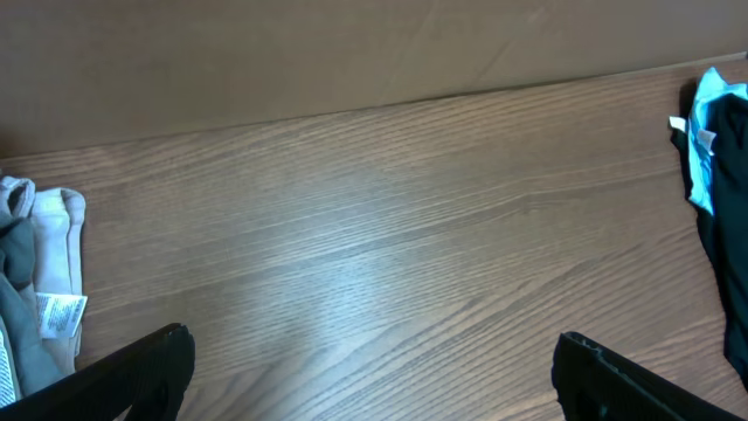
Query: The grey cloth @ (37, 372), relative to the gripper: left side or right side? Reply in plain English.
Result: The lateral correction needed for the grey cloth @ (37, 372) is to the left.
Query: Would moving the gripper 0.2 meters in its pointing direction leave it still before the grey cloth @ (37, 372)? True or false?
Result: False.
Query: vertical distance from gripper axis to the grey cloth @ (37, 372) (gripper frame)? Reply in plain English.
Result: To bring the jaws onto the grey cloth @ (37, 372) vertically in the wrist view, the gripper should travel 0.139 meters down.
